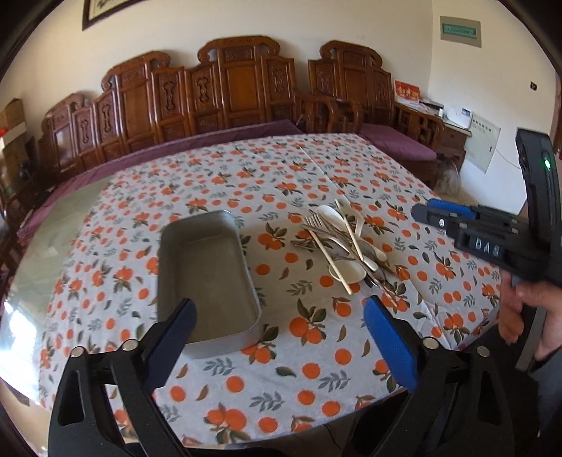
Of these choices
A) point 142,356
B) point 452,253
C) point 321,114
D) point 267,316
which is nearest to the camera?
point 142,356

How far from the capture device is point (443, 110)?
1.229 m

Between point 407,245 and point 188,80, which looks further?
point 188,80

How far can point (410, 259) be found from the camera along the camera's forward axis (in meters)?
0.332

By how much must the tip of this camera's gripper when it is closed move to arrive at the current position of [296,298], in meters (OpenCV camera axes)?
(0.023, 0.047, 0.159)

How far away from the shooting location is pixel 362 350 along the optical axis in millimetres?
232

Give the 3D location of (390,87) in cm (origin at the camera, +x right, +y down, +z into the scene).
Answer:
(87.2, -120.3, 123.8)

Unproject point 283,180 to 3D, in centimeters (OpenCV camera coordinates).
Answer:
(0.7, -14.0, 50.7)

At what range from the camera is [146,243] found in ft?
1.197

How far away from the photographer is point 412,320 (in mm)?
253

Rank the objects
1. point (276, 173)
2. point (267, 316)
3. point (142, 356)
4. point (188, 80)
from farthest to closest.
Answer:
point (188, 80), point (276, 173), point (267, 316), point (142, 356)

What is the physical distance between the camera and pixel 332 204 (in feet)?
1.446

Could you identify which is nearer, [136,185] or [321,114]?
[136,185]

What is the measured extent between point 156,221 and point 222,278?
0.747 feet

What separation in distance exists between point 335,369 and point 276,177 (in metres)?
0.440

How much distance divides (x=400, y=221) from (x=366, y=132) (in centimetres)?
95.0

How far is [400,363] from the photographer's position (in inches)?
2.74

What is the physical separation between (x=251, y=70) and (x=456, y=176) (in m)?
1.784

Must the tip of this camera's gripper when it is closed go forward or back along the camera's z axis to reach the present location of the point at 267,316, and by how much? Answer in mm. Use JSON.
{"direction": "forward", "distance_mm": 140}

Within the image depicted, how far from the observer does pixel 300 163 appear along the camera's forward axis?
576 millimetres

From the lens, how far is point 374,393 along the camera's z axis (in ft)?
0.621

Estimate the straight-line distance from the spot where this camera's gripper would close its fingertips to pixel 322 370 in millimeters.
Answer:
156

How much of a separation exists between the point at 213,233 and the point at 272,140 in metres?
0.506

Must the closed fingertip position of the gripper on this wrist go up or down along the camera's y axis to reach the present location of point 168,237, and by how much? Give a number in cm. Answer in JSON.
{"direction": "up", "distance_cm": 3.8}

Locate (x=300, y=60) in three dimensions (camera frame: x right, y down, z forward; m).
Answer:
(0.135, -1.214, 1.091)

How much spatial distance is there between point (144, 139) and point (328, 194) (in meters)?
1.302
